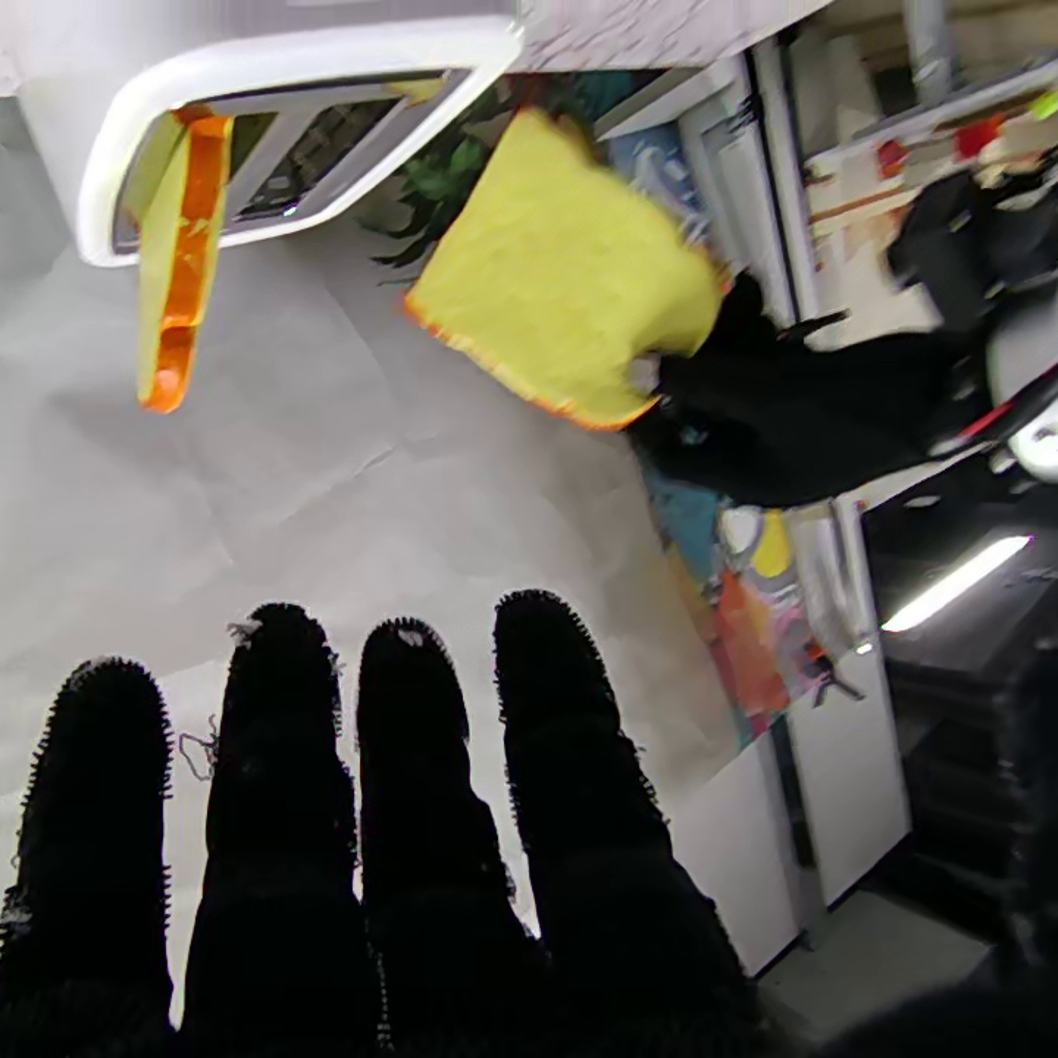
I'd like to know the width of the yellow slice at <569, 284>. A rough figure will do.
about 11cm

What is the distance between the camera and the yellow slice at <569, 284>? A rough figure will do.
about 38cm

